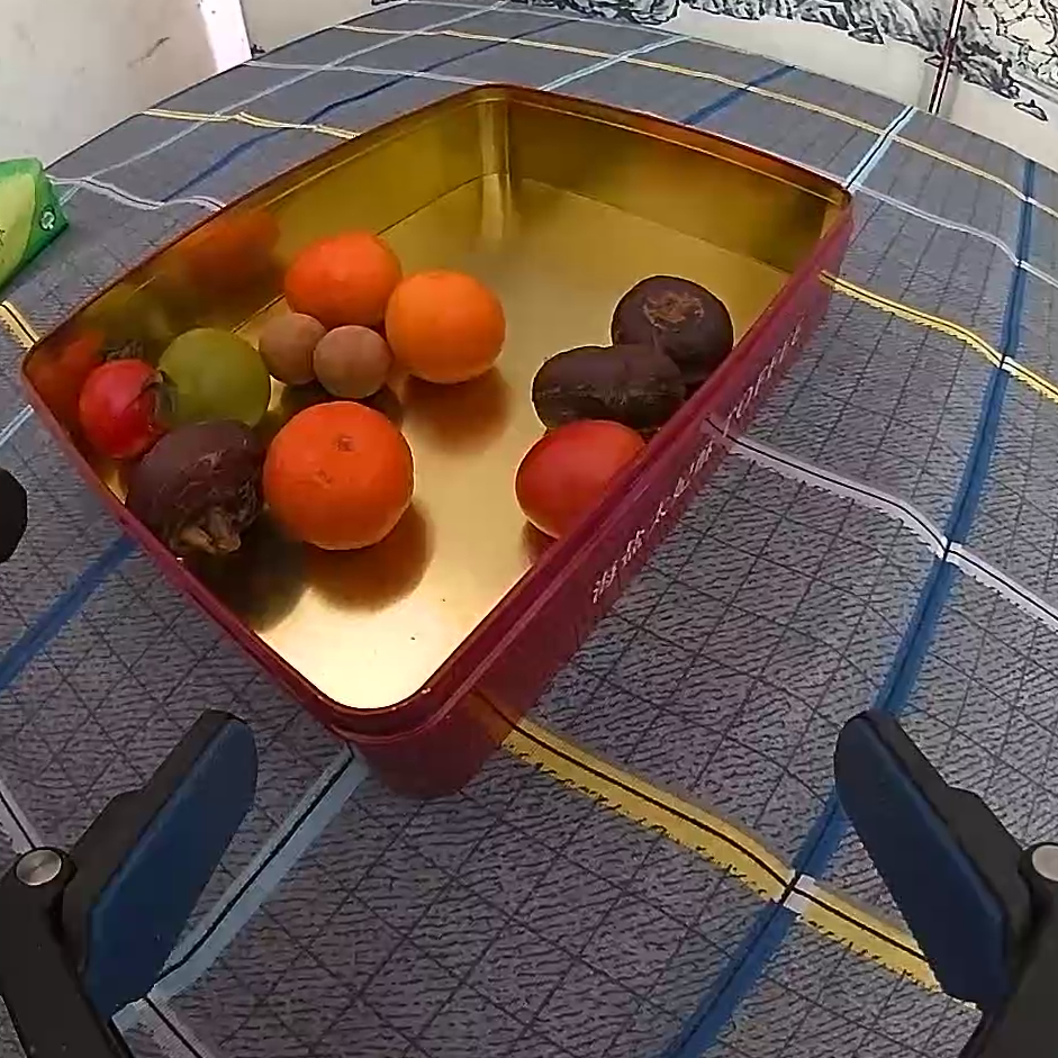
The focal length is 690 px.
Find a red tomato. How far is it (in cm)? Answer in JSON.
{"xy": [571, 466], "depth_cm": 16.4}
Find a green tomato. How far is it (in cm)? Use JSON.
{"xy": [215, 373], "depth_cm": 18.1}
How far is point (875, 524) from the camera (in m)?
0.183
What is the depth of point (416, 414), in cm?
21.0
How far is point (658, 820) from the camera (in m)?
0.137
